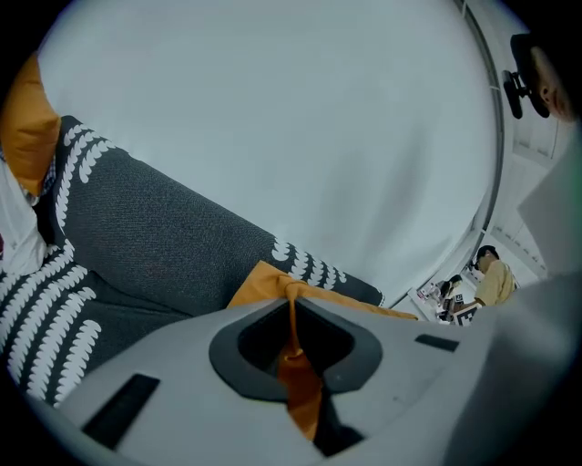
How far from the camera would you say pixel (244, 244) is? I'd estimate 11 inches.
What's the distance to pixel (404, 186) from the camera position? Depth: 15 inches.
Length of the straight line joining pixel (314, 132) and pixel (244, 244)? That's roughly 11 inches.
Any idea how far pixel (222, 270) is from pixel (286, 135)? They're about 12 inches apart.
